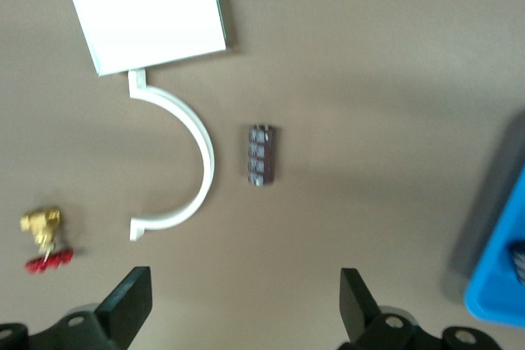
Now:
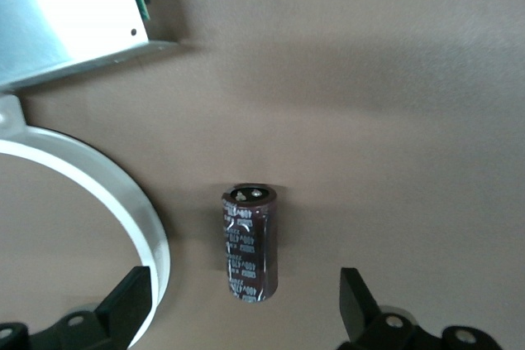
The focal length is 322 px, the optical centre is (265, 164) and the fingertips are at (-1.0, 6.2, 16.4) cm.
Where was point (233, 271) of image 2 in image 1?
[251, 168]
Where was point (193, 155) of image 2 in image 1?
[233, 106]
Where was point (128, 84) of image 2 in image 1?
[203, 68]
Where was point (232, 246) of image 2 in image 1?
[252, 153]
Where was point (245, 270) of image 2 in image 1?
[258, 168]
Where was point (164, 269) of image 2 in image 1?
[212, 169]
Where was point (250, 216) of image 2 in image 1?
[263, 137]
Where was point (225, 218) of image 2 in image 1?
[250, 138]
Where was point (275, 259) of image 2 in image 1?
[274, 165]
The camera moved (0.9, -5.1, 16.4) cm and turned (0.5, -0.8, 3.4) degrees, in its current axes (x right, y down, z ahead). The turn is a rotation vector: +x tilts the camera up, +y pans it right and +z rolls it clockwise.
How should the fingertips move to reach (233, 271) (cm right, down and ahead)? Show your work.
Same point in image 1: (251, 168)
Lens distortion: small
Without the rotation = (251, 168) rotated by (-0.5, 0.8, -3.4) degrees = (256, 171)
Disparity in y = 171 − 271 = -100 px
Pixels from centre = 171 − 164 = 7 px
Depth = (focal length × move down − pixels from centre × move ahead) ÷ disparity = (322 × (-5.1) − 7 × 16.4) ÷ (-100) = (-1642.2 − 114.8) ÷ (-100) = -1757 ÷ (-100) = 17.6 cm
Right of the camera = (x − centre x) × depth ÷ focal length = (233 − 265) × 17.6 ÷ 322 = -1.7 cm
Down from the camera = (y − centre y) × depth ÷ focal length = (271 − 164) × 17.6 ÷ 322 = 5.8 cm
From the fingertips = (right, down, depth) − fingertips = (-1.7, 5.8, 17.6) − (-1.0, 6.2, 16.4) = (-0.7, -0.4, 1.2) cm
Between the fingers? maybe
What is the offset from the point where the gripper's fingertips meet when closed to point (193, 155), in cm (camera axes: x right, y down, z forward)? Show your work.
Same point in image 1: (233, 106)
Lens distortion: small
Without the rotation = (233, 106) rotated by (-0.5, 0.8, -3.4) degrees = (234, 111)
Disparity in y = 111 − 155 = -44 px
Pixels from centre = 111 − 164 = -53 px
Depth = (focal length × move down − pixels from centre × move ahead) ÷ disparity = (322 × (-5.1) − (-53) × 16.4) ÷ (-44) = (-1642.2 − (-869.2)) ÷ (-44) = -773 ÷ (-44) = 17.6 cm
Right of the camera = (x − centre x) × depth ÷ focal length = (193 − 265) × 17.6 ÷ 322 = -3.9 cm
Down from the camera = (y − centre y) × depth ÷ focal length = (155 − 164) × 17.6 ÷ 322 = -0.5 cm
From the fingertips = (right, down, depth) − fingertips = (-3.9, -0.5, 17.6) − (-1.0, 6.2, 16.4) = (-2.9, -6.7, 1.2) cm
Between the fingers? no
